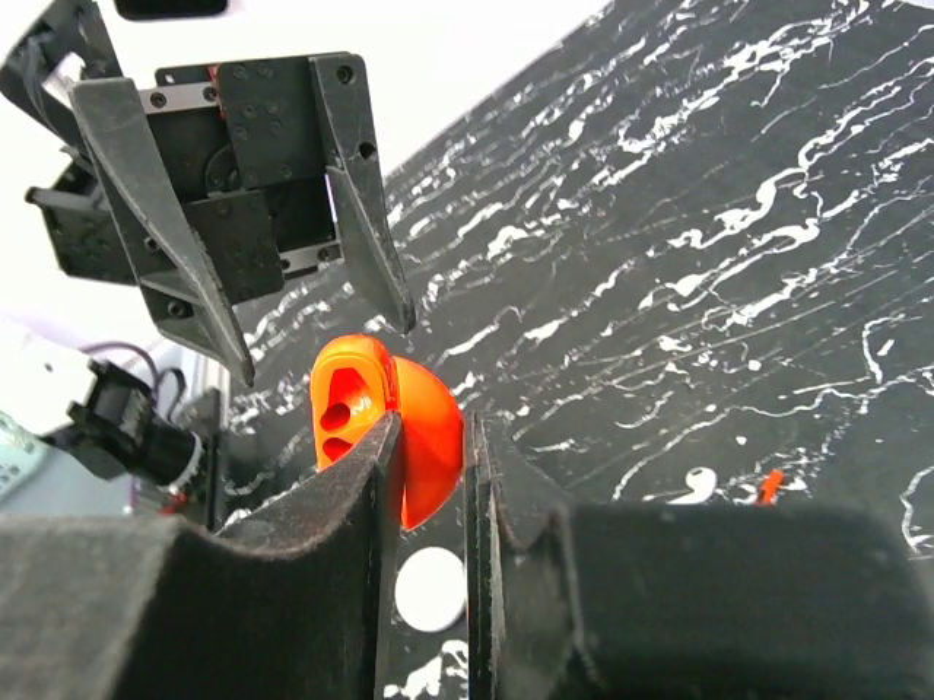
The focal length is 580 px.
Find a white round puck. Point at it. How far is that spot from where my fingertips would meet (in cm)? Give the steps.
Where the fingertips would meet: at (436, 420), depth ~ 14.9 cm
White round puck: at (432, 576), depth ~ 36.3 cm
Ahead = object depth - fingertip depth = 36.3 - 14.9 = 21.4 cm
Right of the fingertips ~ -1.4 cm
Down from the fingertips ~ 12.4 cm
Straight-line distance = sqrt(ahead**2 + right**2 + down**2) = sqrt(21.4**2 + (-1.4)**2 + 12.4**2) = 24.8 cm
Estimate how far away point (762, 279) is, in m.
0.366
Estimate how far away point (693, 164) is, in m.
0.453
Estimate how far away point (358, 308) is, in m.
0.602
